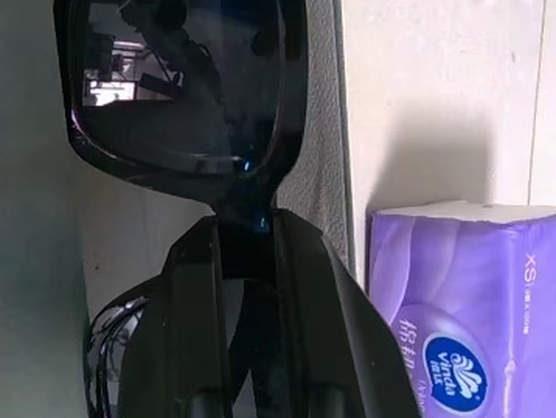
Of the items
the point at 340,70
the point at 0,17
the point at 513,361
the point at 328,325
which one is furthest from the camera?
the point at 513,361

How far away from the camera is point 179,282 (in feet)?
0.34

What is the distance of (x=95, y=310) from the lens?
0.539ft

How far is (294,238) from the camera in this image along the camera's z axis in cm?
11.5

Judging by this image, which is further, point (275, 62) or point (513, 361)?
point (513, 361)

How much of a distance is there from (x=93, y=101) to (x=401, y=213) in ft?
0.52

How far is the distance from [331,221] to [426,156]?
14.9 centimetres

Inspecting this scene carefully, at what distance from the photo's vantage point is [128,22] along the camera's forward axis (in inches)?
4.87

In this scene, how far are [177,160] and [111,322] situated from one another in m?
0.04

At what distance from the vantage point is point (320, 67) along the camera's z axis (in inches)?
6.20

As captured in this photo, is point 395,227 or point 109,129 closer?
point 109,129

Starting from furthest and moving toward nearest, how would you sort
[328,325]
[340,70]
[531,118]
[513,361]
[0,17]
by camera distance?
[531,118]
[513,361]
[340,70]
[0,17]
[328,325]

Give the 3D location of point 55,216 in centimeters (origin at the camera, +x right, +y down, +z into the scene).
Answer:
(-4.8, 0.2, 12.8)

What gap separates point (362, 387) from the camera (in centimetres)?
8.4

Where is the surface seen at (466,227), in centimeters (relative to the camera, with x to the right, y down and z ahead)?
(6.7, 0.7, 22.9)

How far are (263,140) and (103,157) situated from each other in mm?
35

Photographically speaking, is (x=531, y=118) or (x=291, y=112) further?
(x=531, y=118)

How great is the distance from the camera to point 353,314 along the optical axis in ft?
0.32

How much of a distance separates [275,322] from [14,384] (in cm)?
6.1

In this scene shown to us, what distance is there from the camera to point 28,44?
4.76 inches

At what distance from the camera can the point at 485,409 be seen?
0.23m

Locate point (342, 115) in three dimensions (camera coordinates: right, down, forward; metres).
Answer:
(0.016, -0.023, 0.156)

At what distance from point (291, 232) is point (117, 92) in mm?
47
